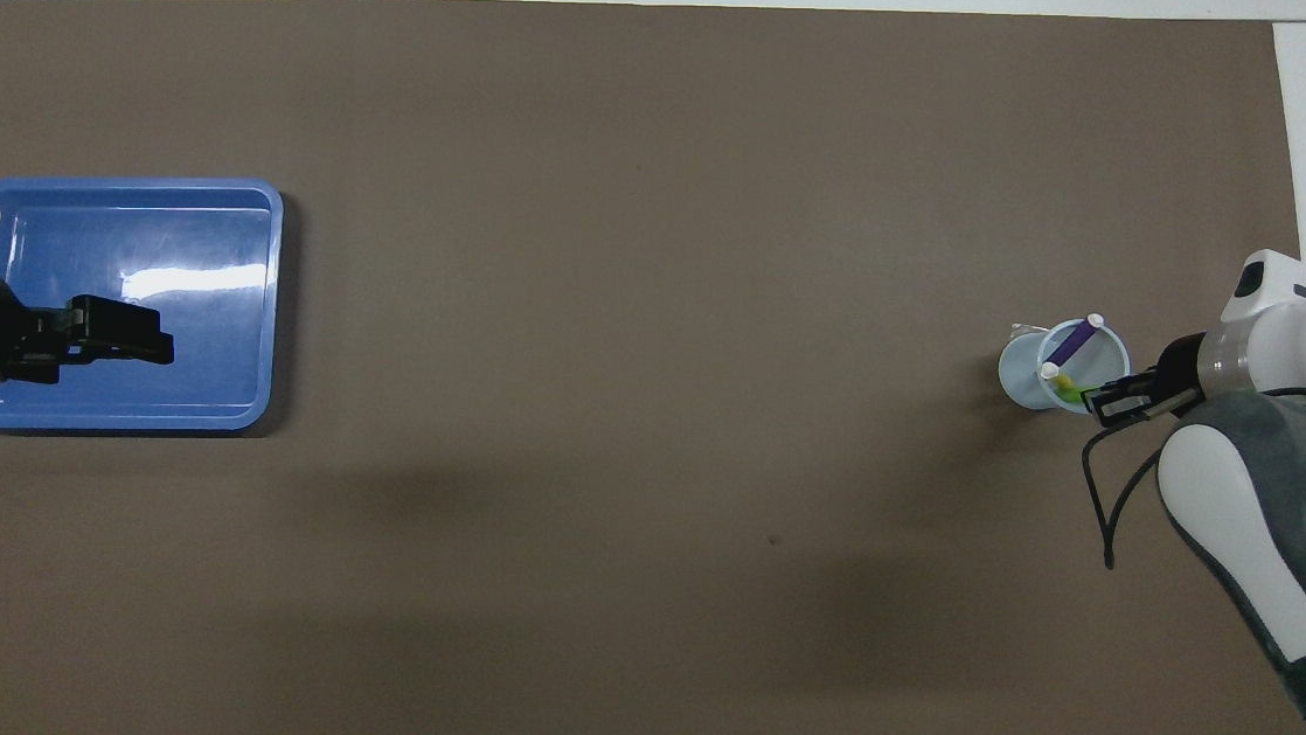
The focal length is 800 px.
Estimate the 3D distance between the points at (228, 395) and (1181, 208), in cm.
107.1
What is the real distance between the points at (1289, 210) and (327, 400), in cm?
109.3
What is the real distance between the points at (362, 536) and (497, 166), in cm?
42.8
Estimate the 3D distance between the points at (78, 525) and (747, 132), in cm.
83.3
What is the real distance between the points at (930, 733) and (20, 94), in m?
1.221
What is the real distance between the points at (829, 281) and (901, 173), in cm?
15.2
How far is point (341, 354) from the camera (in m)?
0.870
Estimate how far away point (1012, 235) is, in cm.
89.8
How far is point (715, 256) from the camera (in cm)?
89.3
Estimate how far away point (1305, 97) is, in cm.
92.8
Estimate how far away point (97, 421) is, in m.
0.830
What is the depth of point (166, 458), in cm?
84.8
